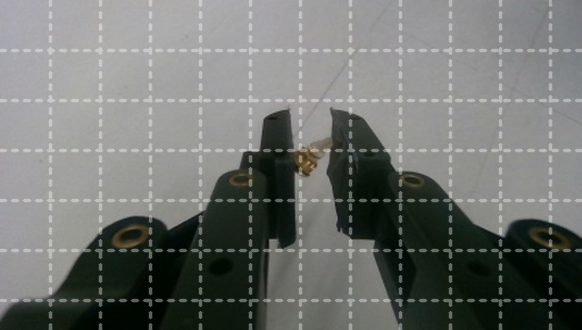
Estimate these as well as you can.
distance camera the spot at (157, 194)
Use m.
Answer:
around 0.141m
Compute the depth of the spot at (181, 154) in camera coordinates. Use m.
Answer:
around 0.149m
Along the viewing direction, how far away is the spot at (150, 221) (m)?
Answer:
around 0.068m
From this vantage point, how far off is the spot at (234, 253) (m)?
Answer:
around 0.058m
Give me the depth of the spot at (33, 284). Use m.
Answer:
around 0.124m
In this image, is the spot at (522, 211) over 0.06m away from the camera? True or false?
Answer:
true
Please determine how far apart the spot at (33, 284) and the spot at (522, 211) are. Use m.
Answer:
around 0.228m
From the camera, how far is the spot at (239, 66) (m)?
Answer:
around 0.170m
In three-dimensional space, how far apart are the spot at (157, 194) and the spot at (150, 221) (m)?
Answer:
around 0.079m
